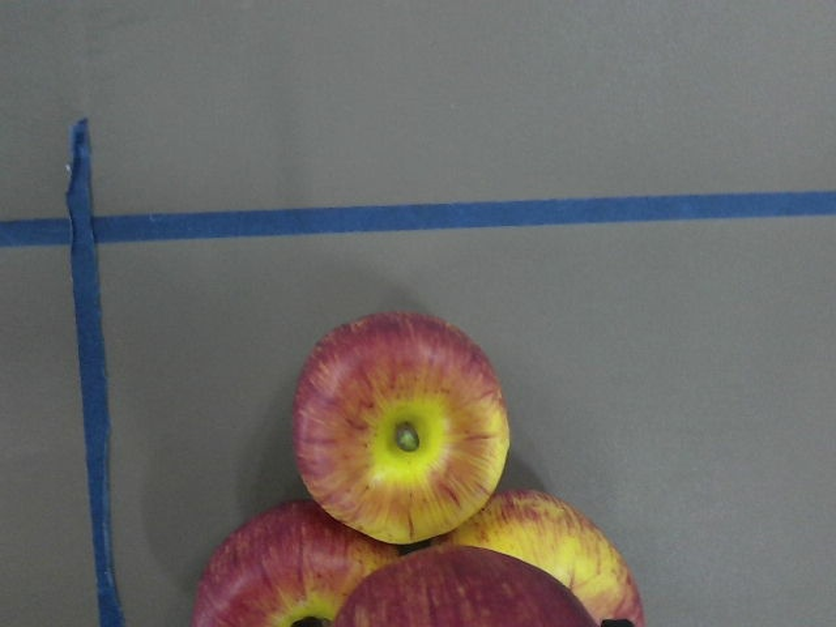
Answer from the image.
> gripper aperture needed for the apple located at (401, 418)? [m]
0.061
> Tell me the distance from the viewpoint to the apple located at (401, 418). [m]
0.171
